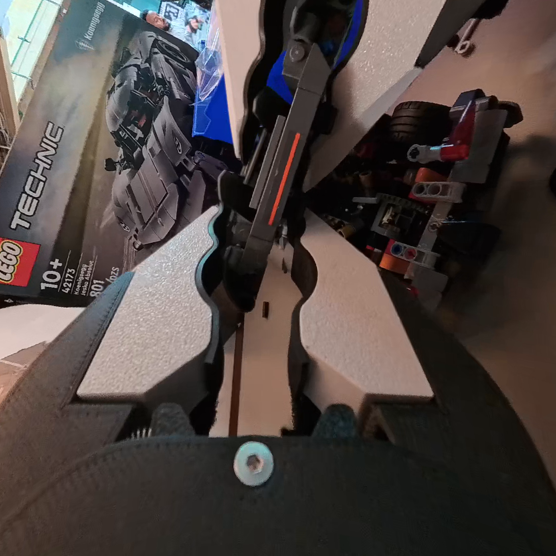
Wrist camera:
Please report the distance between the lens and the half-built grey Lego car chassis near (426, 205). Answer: 0.163 metres
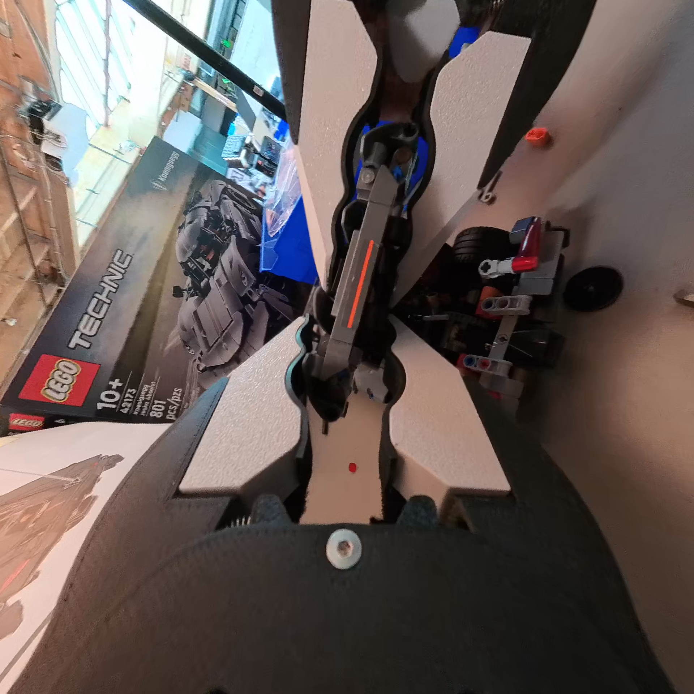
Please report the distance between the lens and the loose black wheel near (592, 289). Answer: 0.149 metres
